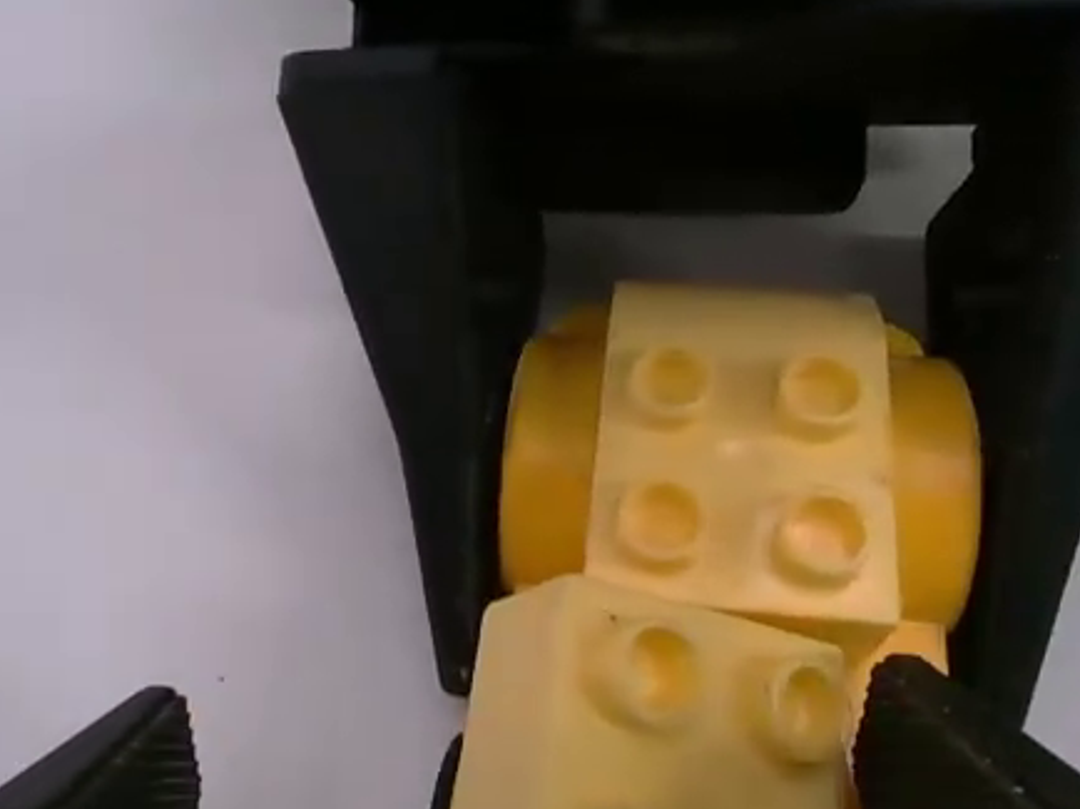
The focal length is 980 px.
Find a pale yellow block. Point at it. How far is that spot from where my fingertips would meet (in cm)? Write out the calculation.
Where the fingertips would meet: at (529, 735), depth ≈ 9.5 cm
Pale yellow block: at (648, 790), depth ≈ 8.6 cm
Forward = object depth − fingertip depth = 8.6 − 9.5 = -0.9 cm
Right of the fingertips ≈ 1.0 cm
Down from the fingertips ≈ 0.2 cm
Distance = √(forward² + right² + down²) = √((-0.9)² + 1.0² + 0.2²) = 1.4 cm
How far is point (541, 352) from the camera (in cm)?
12.3
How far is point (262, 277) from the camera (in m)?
0.173
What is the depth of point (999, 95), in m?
0.113
